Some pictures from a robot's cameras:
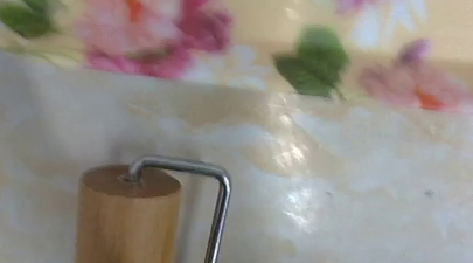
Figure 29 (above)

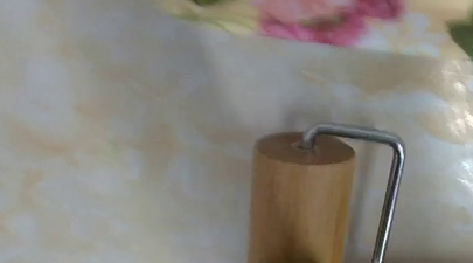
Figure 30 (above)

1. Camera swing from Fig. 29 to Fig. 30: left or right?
left
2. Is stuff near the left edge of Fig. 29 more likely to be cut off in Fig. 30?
no
